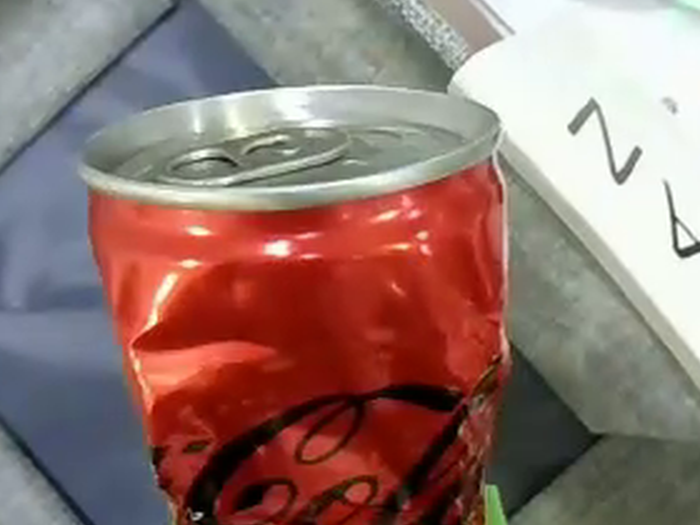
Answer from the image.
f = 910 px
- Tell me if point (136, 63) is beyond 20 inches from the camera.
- No
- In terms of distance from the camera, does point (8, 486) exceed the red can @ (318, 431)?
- Yes
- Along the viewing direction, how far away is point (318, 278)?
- 3.5 inches
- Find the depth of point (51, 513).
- 12.1 inches
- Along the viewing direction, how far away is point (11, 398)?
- 12.3 inches
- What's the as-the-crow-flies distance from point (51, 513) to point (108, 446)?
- 1.3 inches
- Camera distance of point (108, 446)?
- 12.2 inches
